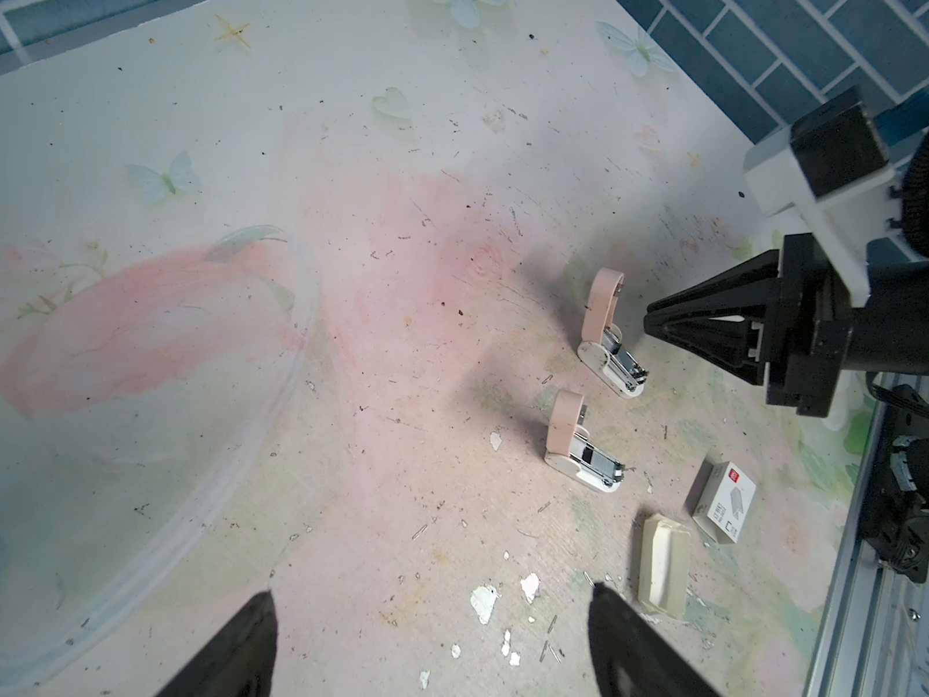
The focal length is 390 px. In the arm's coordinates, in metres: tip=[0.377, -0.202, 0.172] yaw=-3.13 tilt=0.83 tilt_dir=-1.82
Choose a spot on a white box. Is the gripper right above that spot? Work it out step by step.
White box: pixel (722, 509)
Where the gripper would land: (355, 556)
Error right in the image ≈ 0.287 m
Error up in the image ≈ 0.025 m
Image right, in the arm's axes = (cos(yaw), sin(yaw)) = (cos(-3.13), sin(-3.13)) = (-1.000, -0.012)
Image up, in the arm's axes = (-sin(yaw), cos(yaw)) = (0.012, -1.000)
Move = error right * image right + error up * image up = 0.287 * (-1.000, -0.012) + 0.025 * (0.012, -1.000) = (-0.287, -0.028) m
Target = tip + move = (0.377, -0.202) + (-0.287, -0.028) = (0.090, -0.230) m
Distance to move = sqrt((-0.287)^2 + (-0.028)^2) = 0.288 m
Lined up (within 0.02 m)? 0.288 >= 0.02, so no
